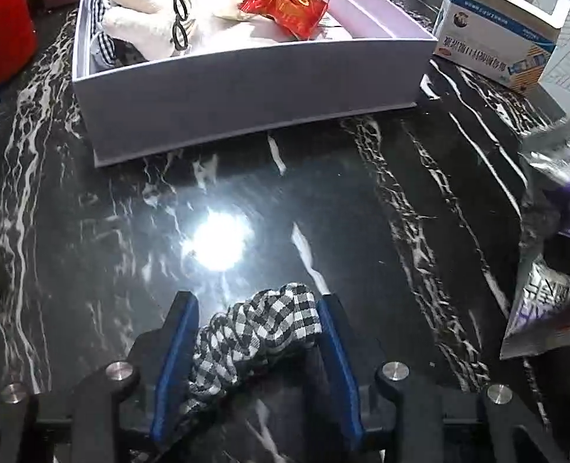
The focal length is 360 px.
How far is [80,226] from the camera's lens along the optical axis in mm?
161

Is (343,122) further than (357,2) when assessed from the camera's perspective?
No

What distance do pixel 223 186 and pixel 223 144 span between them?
3.1cm

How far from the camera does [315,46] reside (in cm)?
17.2

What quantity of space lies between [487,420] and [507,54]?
340 millimetres

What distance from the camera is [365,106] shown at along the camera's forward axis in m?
0.228

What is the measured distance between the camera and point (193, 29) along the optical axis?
23.5 centimetres

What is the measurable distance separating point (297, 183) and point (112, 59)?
0.495 feet

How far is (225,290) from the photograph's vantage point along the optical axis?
6.14 inches

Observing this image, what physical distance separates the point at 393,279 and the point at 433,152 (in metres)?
0.102

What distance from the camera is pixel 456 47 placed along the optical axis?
0.286m

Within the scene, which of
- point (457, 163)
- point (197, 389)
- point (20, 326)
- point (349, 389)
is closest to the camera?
point (349, 389)

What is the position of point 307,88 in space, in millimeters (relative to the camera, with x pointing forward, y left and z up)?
(195, -14, 81)

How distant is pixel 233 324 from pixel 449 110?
0.243 meters

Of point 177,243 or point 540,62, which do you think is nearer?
point 177,243

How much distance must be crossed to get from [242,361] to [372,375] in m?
0.039

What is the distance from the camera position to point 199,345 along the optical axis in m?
0.102

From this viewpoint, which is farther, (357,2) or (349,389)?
(357,2)

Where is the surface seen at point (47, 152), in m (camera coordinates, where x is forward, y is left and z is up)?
(0.182, 0.144, 0.047)

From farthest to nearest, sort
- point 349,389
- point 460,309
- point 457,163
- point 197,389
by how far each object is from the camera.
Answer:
point 457,163, point 460,309, point 197,389, point 349,389

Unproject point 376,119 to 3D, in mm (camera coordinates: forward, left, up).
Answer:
(232, -63, 75)

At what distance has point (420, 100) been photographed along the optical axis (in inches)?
9.99

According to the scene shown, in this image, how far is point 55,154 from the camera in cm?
18.2
